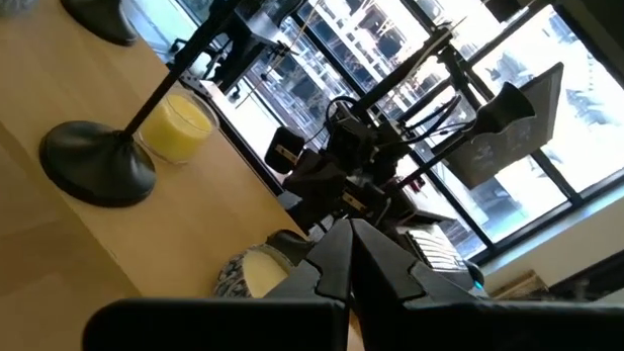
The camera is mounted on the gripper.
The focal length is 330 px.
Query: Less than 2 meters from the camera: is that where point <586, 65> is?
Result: no
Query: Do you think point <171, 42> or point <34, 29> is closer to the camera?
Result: point <34, 29>
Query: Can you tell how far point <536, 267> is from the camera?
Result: 2.91 meters
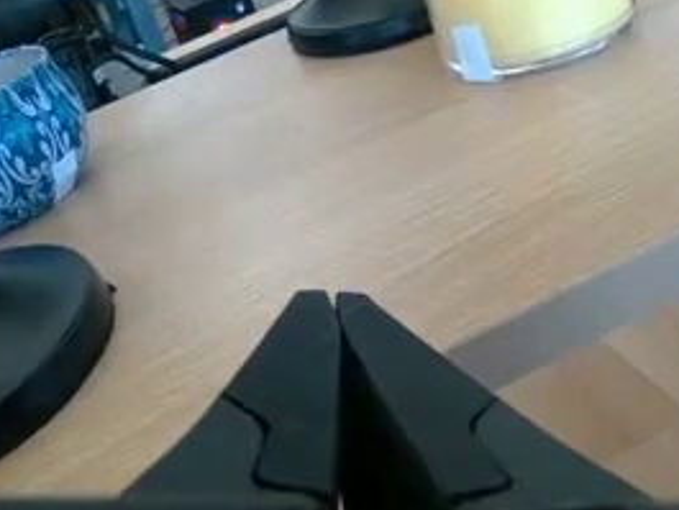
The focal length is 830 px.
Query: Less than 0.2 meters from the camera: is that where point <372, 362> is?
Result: yes
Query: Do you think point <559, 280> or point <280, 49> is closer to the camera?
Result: point <559, 280>
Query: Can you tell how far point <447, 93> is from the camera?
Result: 0.20 meters
